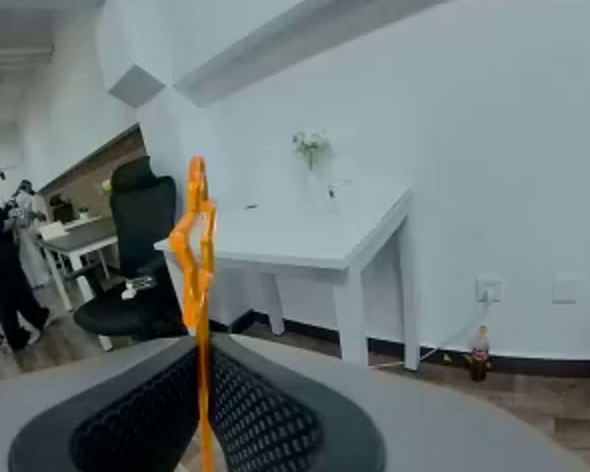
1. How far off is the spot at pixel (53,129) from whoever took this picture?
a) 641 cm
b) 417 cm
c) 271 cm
c)
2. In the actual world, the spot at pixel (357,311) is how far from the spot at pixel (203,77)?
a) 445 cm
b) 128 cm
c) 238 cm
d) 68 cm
b)
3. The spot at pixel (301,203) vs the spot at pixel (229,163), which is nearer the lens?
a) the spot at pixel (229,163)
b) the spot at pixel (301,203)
b)
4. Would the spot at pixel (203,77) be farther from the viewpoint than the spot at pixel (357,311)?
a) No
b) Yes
b)
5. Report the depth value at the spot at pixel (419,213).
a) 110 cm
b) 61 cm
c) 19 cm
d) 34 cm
a)
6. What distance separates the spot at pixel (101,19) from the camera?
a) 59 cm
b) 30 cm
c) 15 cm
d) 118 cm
d)
